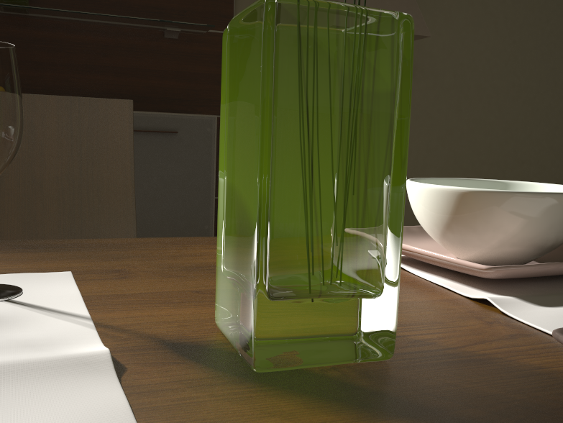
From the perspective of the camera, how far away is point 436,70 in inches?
142

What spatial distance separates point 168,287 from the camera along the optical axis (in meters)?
0.67

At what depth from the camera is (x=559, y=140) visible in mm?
3951

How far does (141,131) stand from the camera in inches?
106

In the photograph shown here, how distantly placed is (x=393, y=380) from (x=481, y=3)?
11.9 ft

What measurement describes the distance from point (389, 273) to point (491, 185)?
20.9 inches

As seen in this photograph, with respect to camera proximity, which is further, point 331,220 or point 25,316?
point 25,316

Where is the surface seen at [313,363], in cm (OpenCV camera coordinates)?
(2, 11, 44)

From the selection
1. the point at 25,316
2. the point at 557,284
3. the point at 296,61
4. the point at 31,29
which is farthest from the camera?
the point at 31,29

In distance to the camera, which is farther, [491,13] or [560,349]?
[491,13]

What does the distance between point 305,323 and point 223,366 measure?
7 cm

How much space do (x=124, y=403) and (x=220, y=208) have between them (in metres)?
0.18

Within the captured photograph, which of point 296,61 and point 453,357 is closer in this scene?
point 296,61

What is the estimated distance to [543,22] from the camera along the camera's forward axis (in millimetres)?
3803

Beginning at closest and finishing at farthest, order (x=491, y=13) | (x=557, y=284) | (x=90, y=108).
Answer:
(x=557, y=284), (x=90, y=108), (x=491, y=13)

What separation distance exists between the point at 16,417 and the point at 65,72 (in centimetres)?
279

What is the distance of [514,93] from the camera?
3.79 m

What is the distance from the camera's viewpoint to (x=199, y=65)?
3.10 metres

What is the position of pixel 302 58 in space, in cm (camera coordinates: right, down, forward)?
(1, -10, 42)

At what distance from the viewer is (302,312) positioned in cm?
44

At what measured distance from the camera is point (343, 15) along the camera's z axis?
421 millimetres

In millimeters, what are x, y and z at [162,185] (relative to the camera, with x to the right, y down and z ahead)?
(-513, -113, 2771)

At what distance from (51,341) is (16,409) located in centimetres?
11
